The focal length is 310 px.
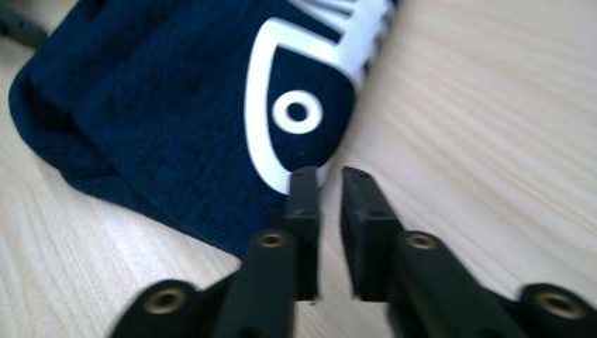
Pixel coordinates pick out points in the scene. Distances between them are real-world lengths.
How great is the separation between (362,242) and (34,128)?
171 mm

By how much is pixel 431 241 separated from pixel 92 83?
0.172m

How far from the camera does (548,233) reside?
0.436 ft

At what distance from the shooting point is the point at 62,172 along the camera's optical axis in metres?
0.146

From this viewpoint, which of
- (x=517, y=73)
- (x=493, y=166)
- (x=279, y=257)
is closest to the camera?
(x=279, y=257)

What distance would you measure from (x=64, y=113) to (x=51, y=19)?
127 millimetres

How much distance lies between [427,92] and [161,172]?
14.2 centimetres

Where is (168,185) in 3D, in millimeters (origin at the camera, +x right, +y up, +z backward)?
(-57, -7, -133)

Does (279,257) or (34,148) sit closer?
(279,257)

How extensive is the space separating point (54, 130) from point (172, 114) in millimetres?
63

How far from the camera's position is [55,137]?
0.476 feet

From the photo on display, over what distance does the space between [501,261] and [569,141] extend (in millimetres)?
73

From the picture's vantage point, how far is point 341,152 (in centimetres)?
15.8

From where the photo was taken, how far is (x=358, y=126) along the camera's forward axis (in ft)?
0.536

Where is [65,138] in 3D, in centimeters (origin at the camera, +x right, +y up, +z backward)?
(-11.0, 1.4, -14.3)

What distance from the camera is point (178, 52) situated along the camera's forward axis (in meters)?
0.158

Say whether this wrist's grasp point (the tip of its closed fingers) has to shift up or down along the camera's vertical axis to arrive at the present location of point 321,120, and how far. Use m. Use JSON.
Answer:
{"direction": "up", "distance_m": 0.029}

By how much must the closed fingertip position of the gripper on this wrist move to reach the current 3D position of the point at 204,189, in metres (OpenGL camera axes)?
(-0.049, -0.002, -0.020)

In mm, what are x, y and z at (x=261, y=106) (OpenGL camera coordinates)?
(-18, 30, -147)

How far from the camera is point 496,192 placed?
0.142 metres

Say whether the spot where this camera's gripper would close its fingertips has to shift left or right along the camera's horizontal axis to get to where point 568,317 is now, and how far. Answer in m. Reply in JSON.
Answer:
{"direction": "right", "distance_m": 0.034}

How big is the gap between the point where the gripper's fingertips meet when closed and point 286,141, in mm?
36

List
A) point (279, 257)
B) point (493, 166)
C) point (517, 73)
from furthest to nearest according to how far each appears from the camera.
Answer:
point (517, 73) > point (493, 166) > point (279, 257)

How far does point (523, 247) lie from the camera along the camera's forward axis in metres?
0.132

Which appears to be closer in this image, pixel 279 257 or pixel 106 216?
pixel 279 257

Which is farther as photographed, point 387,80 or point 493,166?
point 387,80

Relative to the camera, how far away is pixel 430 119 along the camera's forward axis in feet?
0.529
